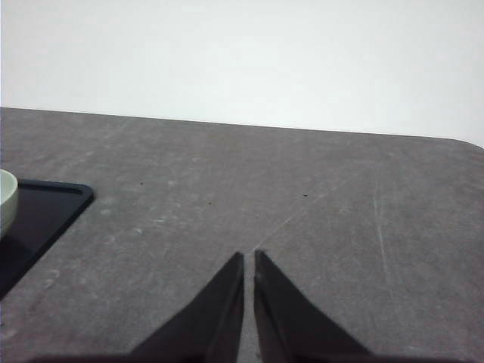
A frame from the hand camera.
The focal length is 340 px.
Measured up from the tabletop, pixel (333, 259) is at 0.000 m.
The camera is 0.229 m above the tabletop.
